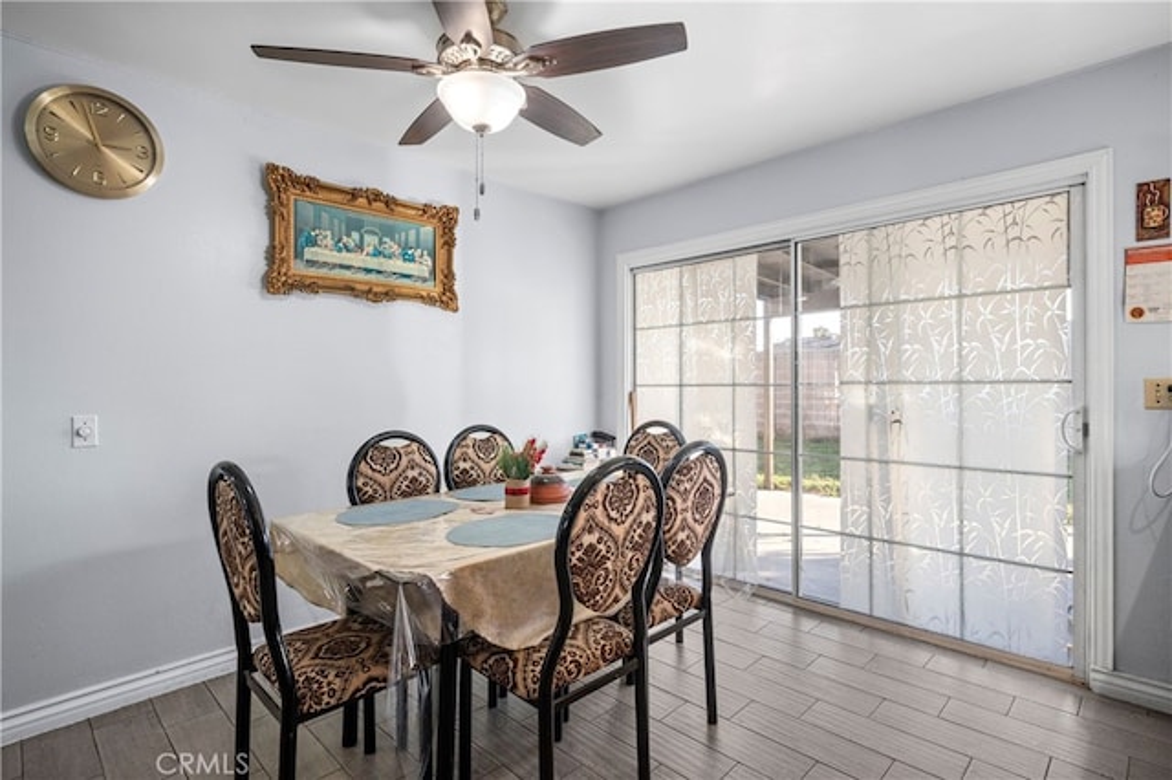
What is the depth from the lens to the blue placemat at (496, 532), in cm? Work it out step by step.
Edge pixels: (446, 536), (558, 525)
Actual size across the line of sight ~ 35.9 cm
Size in pixels = sqrt((558 - 446)**2 + (536 - 525)**2) = 113 px
Focal length ~ 580 px
Depth = focal length * actual size / size in pixels = 580 * 35.9 / 113 = 184.3 cm
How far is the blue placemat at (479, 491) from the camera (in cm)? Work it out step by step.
Edge pixels: (448, 494), (504, 491)
Actual size across the line of sight ~ 23.6 cm
Size in pixels = sqrt((504 - 448)**2 + (494 - 491)**2) = 56 px
Depth = focal length * actual size / size in pixels = 580 * 23.6 / 56 = 244.4 cm
